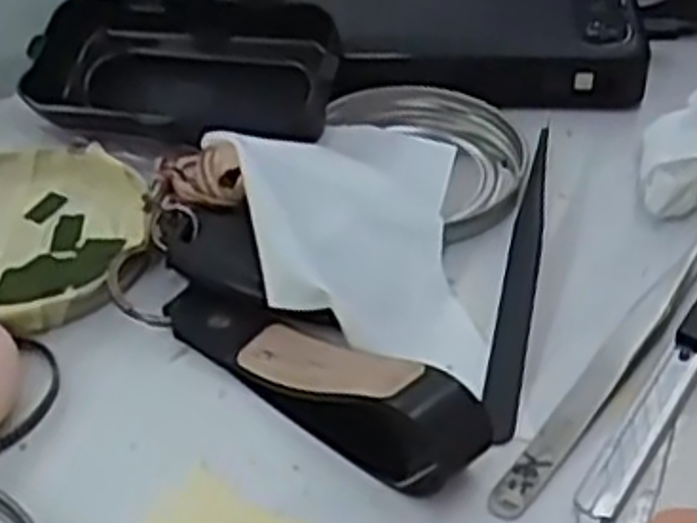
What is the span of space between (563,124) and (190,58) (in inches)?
5.49

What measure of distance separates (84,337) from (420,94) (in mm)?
152

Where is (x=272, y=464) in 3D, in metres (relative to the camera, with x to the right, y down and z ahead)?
(-0.019, 0.052, 0.289)

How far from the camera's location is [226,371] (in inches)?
12.21

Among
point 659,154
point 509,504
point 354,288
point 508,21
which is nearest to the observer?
point 509,504

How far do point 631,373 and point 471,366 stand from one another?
1.74 inches

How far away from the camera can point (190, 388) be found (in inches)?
12.21

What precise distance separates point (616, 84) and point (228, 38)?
0.143m

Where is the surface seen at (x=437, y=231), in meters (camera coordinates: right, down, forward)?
(0.028, -0.010, 0.344)

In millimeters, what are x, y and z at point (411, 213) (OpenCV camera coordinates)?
(20, -15, 346)

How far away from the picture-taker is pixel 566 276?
34.0 centimetres

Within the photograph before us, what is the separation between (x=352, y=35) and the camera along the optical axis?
15.70 inches

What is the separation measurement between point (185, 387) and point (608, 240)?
5.61 inches

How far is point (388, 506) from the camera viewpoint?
278 mm

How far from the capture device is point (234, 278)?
0.319 m

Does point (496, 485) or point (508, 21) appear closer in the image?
point (496, 485)

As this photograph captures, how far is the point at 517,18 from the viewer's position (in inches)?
15.76

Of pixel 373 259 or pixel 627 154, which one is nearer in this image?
pixel 373 259

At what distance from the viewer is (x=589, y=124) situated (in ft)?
1.318

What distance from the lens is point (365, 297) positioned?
313 mm

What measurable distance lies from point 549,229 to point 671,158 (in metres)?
0.046

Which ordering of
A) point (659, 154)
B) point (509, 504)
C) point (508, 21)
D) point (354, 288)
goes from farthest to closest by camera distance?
point (508, 21) > point (659, 154) > point (354, 288) > point (509, 504)

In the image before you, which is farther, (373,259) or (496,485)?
(373,259)
